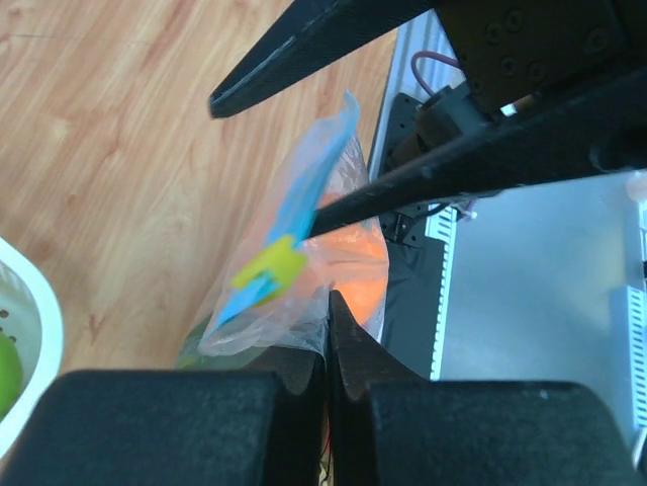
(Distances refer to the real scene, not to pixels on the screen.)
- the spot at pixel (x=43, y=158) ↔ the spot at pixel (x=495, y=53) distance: 14.6 inches
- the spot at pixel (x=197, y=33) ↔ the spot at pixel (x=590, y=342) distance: 25.2 inches
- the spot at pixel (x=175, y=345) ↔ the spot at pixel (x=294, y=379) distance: 12.1 inches
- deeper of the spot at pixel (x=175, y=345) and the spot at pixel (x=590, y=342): The spot at pixel (x=590, y=342)
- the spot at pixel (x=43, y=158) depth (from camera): 13.2 inches
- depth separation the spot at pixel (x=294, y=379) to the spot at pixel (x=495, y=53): 1.5 inches
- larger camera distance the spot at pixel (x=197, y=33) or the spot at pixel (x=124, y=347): The spot at pixel (x=197, y=33)
